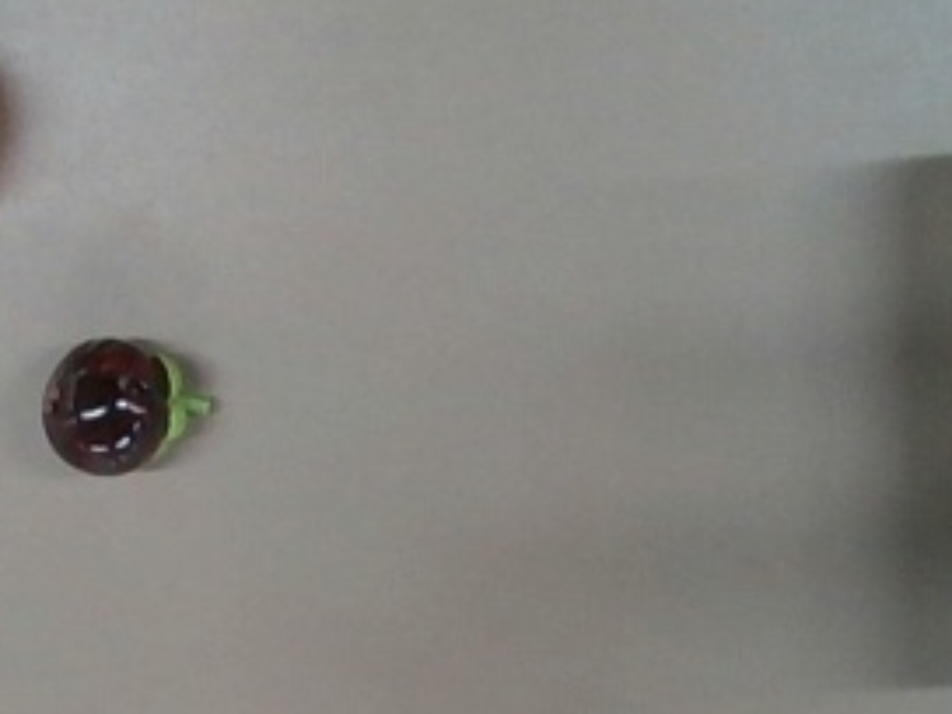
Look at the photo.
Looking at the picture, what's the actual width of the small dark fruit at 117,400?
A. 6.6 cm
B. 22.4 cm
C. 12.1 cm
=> A
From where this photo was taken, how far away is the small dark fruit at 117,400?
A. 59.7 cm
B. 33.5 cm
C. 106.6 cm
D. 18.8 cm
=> A
